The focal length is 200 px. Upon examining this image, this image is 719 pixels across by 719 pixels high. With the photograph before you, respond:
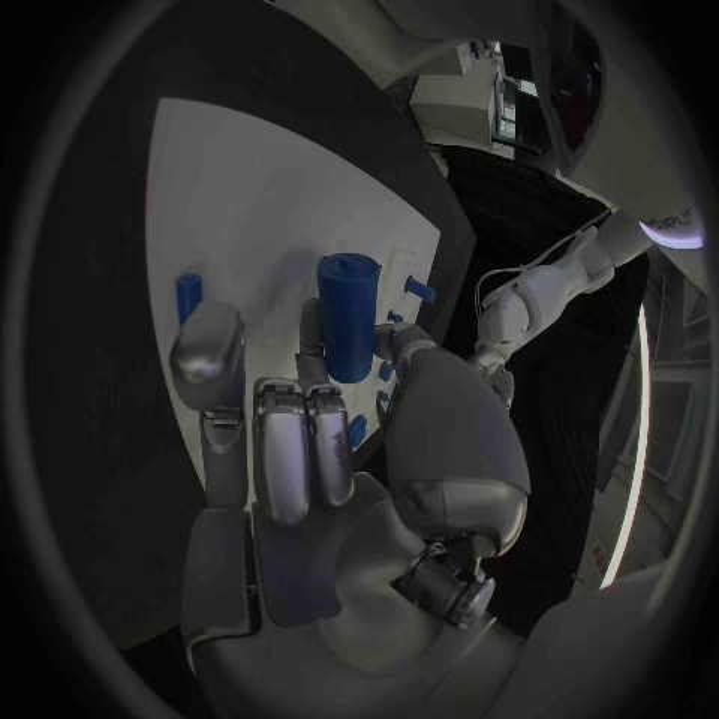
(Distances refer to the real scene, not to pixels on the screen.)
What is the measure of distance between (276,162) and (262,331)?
96mm

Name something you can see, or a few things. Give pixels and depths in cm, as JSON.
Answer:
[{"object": "board", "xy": [255, 196], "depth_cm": 10.0}]

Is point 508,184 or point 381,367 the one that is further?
point 508,184

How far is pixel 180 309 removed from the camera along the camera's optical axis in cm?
8.2

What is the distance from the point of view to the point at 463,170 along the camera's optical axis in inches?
40.34

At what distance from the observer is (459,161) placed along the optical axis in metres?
1.01

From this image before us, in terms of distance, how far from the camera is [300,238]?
0.448 ft

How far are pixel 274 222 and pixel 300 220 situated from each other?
0.81 inches

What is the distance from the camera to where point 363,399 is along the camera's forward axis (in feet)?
1.10

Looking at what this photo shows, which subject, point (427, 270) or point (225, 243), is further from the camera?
point (427, 270)

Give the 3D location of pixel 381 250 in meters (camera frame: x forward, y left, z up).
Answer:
(0.212, -0.030, 0.096)

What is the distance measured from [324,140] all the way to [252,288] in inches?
4.04

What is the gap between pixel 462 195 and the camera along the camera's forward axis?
109.8cm

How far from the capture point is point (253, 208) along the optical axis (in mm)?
103

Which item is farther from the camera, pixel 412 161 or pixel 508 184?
pixel 508 184

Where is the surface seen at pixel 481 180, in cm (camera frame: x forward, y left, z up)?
(98.5, -84.0, 94.5)

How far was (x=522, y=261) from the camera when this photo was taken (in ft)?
3.37
